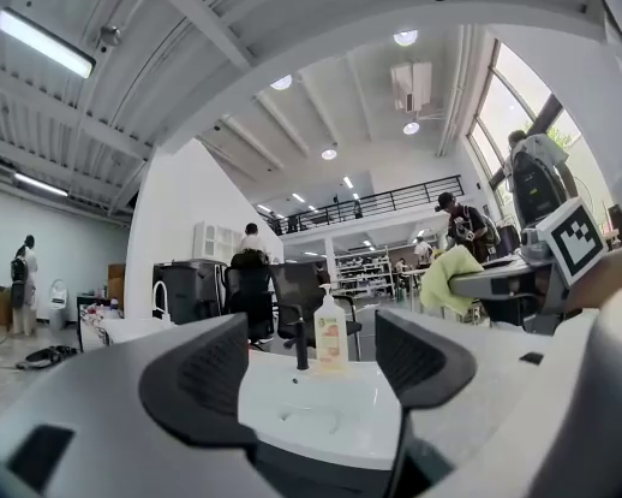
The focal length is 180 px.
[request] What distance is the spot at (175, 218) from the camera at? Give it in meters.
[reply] around 2.406 meters
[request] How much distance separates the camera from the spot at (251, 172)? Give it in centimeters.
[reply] around 677.5 centimeters
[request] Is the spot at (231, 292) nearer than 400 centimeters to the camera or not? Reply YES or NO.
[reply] YES
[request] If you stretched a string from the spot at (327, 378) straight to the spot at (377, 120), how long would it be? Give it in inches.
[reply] around 260.7 inches
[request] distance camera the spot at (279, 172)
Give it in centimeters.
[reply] around 698.5 centimeters
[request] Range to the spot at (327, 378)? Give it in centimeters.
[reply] around 52.9 centimeters
